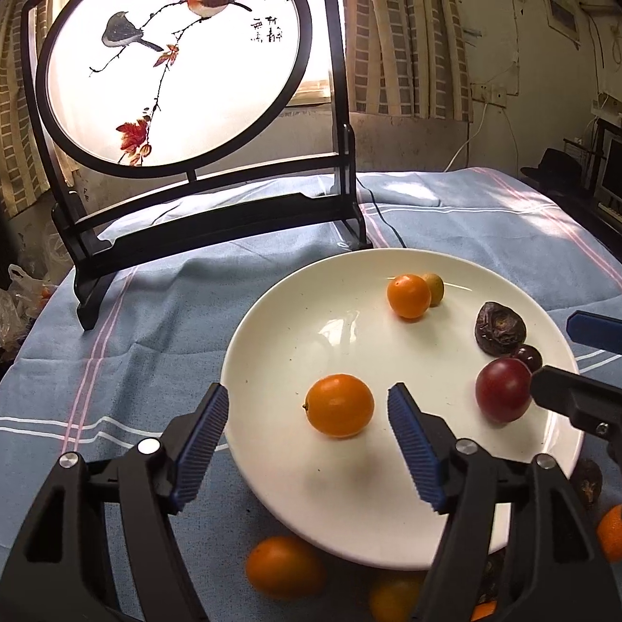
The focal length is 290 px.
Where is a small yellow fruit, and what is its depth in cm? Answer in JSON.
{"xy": [435, 288], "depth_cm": 23.4}
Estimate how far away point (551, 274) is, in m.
0.270
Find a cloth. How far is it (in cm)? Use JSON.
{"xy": [144, 326], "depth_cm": 25.2}
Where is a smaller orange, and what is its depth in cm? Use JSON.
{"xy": [408, 295], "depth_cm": 22.0}
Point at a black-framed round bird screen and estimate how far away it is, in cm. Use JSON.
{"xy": [178, 82], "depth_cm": 20.2}
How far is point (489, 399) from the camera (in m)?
0.148
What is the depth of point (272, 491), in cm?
12.7
